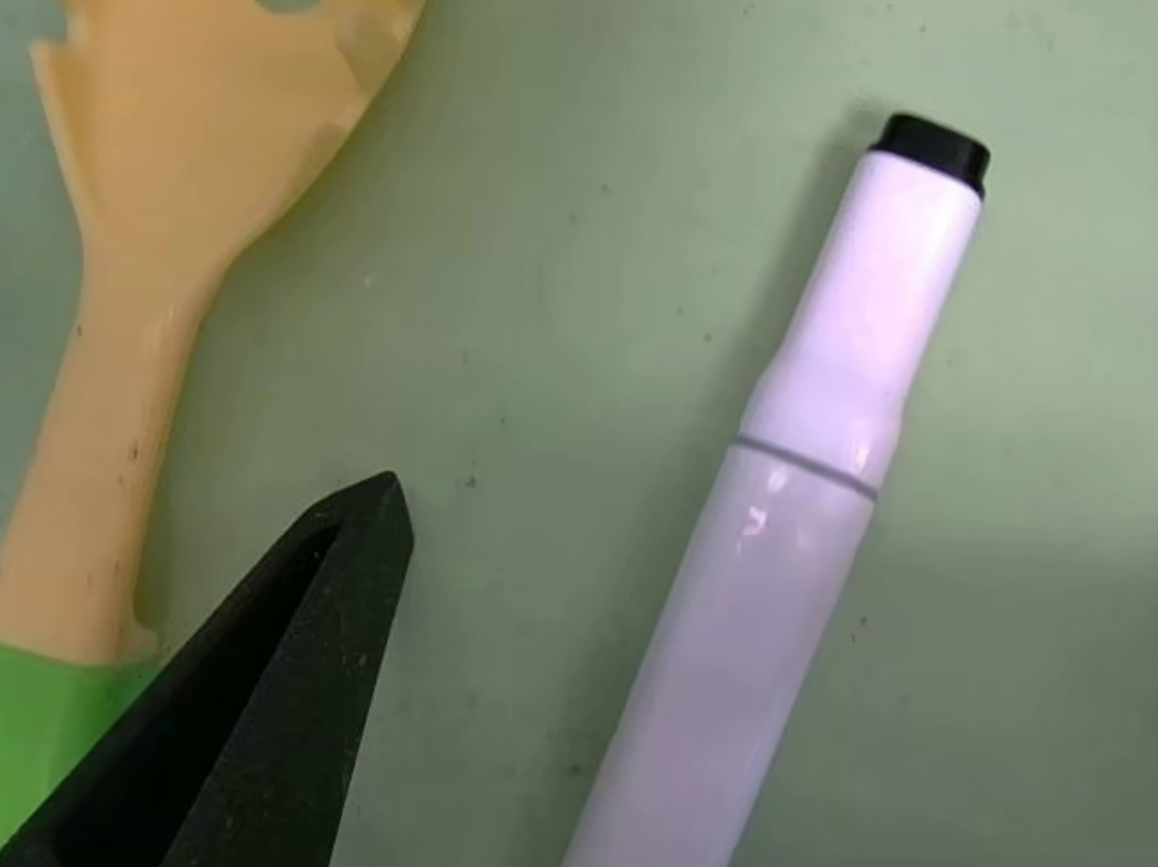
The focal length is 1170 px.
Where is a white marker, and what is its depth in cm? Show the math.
Pixel: (791, 500)
Endpoints: (651, 642), (793, 699)
Size in pixels = √((793 - 651)² + (699 - 642)²) = 153 px
Physical size ≈ 1.6 cm
Distance from the camera = focal length × physical size / size in pixels = 1170 × 1.6 / 153 = 12.2 cm
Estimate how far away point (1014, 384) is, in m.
0.125
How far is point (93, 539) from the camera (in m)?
0.115
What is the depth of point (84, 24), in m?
0.115
